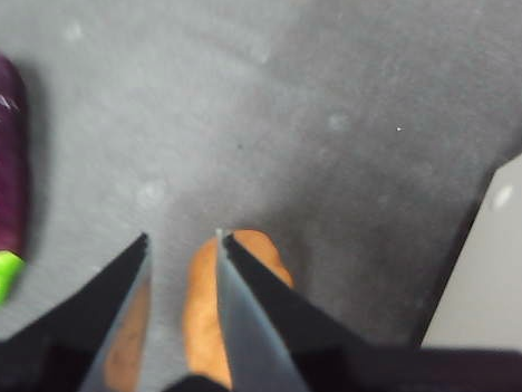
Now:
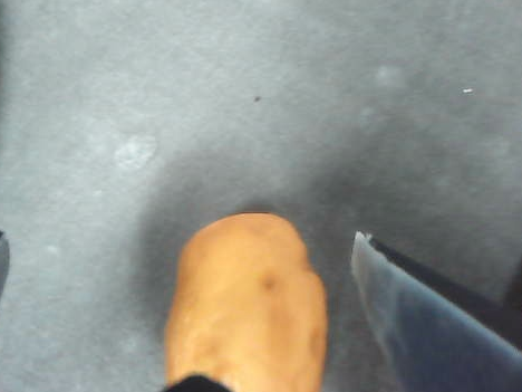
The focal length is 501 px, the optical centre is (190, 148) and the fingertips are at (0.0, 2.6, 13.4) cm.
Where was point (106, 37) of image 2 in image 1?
[124, 111]
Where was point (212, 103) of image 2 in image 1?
[206, 152]
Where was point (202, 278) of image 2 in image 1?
[205, 278]
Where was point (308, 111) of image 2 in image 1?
[279, 153]
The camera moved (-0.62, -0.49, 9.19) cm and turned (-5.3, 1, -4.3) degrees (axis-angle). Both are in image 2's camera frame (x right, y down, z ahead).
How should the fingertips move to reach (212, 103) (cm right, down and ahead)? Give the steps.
Same point in image 1: (206, 152)
Lens distortion: small, but the shift is too small to rely on once the turn is undone
Depth by eye ≈ 27.3 cm
Right of the camera = (x - centre x) · depth / focal length = (212 - 190) · 27.3 / 501 = 1.2 cm
Down from the camera = (y - centre y) · depth / focal length = (103 - 148) · 27.3 / 501 = -2.5 cm
Offset = (right, down, depth) - fingertips = (1.2, -2.5, 27.3) - (0.0, 2.6, 13.4) = (1.2, -5.1, 13.9) cm
Between the fingers? no
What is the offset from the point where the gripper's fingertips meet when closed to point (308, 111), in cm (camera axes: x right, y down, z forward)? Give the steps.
Same point in image 1: (279, 153)
Lens distortion: small
With the camera's turn undone = (279, 153) rotated by (5.3, -1, 4.3) degrees = (271, 113)
Disparity in x = 271 - 308 = -37 px
Pixels from centre = 271 - 190 = 81 px
Depth = (focal length · move right - pixels from centre · move ahead) / disparity = (501 · (-0.62) - 81 · 9.19) / (-37) = (-310.62 - 744.39) / (-37) = -1055.01 / (-37) = 28.5 cm
Right of the camera = (x - centre x) · depth / focal length = (308 - 190) · 28.5 / 501 = 6.7 cm
Down from the camera = (y - centre y) · depth / focal length = (111 - 148) · 28.5 / 501 = -2.1 cm
Offset = (right, down, depth) - fingertips = (6.7, -2.1, 28.5) - (0.0, 2.6, 13.4) = (6.7, -4.7, 15.1) cm
Between the fingers? no
